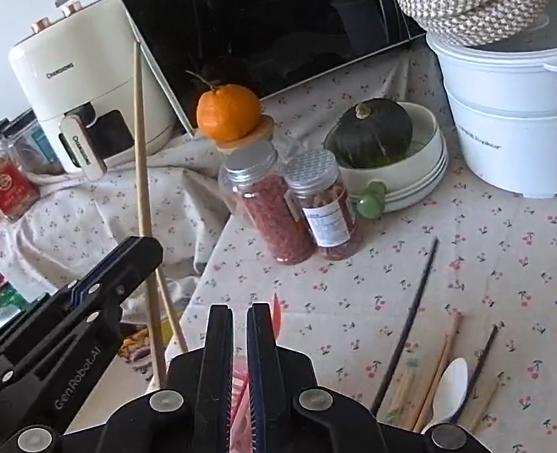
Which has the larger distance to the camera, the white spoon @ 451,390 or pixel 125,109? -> pixel 125,109
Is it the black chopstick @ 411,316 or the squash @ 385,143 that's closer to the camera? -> the black chopstick
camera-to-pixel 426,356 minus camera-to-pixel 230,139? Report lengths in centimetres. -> about -16.3 cm
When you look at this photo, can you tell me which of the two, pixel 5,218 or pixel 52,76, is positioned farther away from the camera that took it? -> pixel 5,218
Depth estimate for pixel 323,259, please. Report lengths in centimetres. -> about 50.5 cm
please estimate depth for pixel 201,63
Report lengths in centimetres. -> about 57.9 cm
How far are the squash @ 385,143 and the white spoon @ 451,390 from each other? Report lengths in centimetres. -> about 28.4 cm
